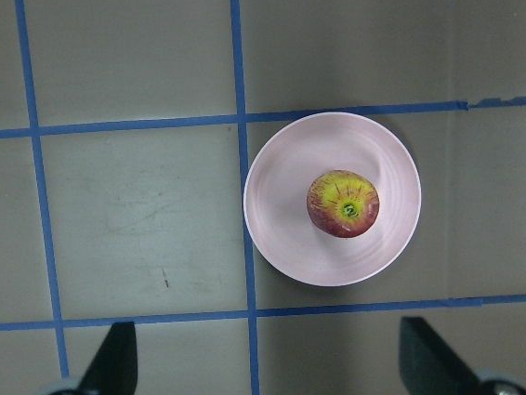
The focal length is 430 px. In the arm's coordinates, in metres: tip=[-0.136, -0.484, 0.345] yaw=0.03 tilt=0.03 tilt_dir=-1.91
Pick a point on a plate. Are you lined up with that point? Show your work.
Plate: pixel (283, 230)
Going straight down, the gripper lands at: (246, 186)
Error right in the image ~ 0.044 m
Error up in the image ~ -0.056 m
Image right, in the arm's axes = (cos(yaw), sin(yaw)) = (cos(0.03), sin(0.03)) = (1.000, 0.030)
Image up, in the arm's axes = (-sin(yaw), cos(yaw)) = (-0.030, 1.000)
Move = error right * image right + error up * image up = 0.044 * (1.000, 0.030) + (-0.056) * (-0.030, 1.000) = (0.046, -0.055) m
Goal = tip + move = (-0.136, -0.484) + (0.046, -0.055) = (-0.090, -0.539) m
Length of the move = sqrt(0.046**2 + (-0.055)**2) = 0.072 m
Lined up (within 0.02 m)? 0.072 >= 0.02, so no
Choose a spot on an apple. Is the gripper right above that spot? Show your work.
Apple: pixel (343, 204)
Going straight down, the gripper lands at: (246, 186)
Error right in the image ~ 0.098 m
Error up in the image ~ -0.011 m
Image right, in the arm's axes = (cos(yaw), sin(yaw)) = (cos(0.03), sin(0.03)) = (1.000, 0.030)
Image up, in the arm's axes = (-sin(yaw), cos(yaw)) = (-0.030, 1.000)
Move = error right * image right + error up * image up = 0.098 * (1.000, 0.030) + (-0.011) * (-0.030, 1.000) = (0.098, -0.008) m
Goal = tip + move = (-0.136, -0.484) + (0.098, -0.008) = (-0.038, -0.492) m
Length of the move = sqrt(0.098**2 + (-0.008)**2) = 0.098 m
Lined up (within 0.02 m)? 0.098 >= 0.02, so no
